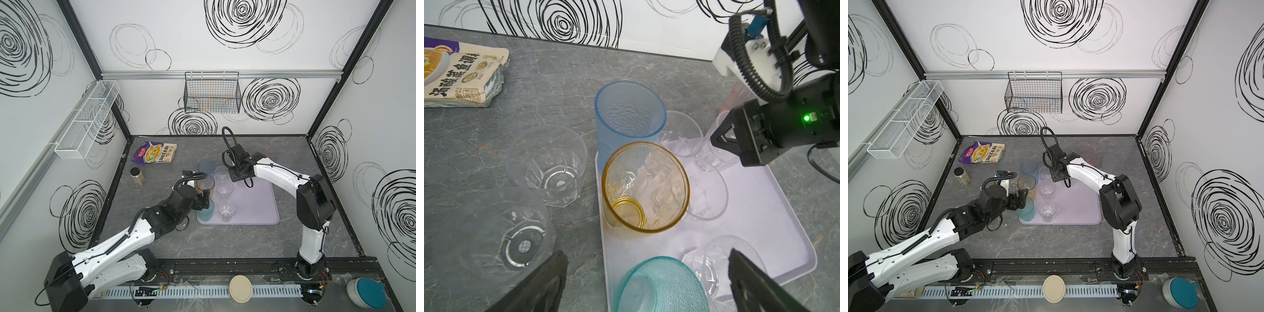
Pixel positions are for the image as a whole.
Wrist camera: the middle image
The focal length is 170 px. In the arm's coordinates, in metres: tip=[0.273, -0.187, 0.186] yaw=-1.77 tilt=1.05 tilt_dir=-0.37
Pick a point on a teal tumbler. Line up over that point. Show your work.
Teal tumbler: pixel (659, 286)
Spot straight below the gripper: (612, 266)
Offset right in the image ≈ 0.031 m
Offset up in the image ≈ -0.016 m
Image right, in the arm's axes = (cos(yaw), sin(yaw)) = (cos(-1.77), sin(-1.77)) = (-0.198, -0.980)
Image up, in the arm's axes = (-sin(yaw), cos(yaw)) = (0.980, -0.198)
Move = offset right × image right + offset up × image up = 0.031 × (-0.198, -0.980) + (-0.016) × (0.980, -0.198) = (-0.022, -0.027) m
Target = tip + move = (0.273, -0.187) + (-0.022, -0.027) = (0.251, -0.214) m
Distance to move = √((-0.022)² + (-0.027)²) = 0.035 m
Lined up already (within 0.02 m)? 0.035 ≥ 0.02, so no
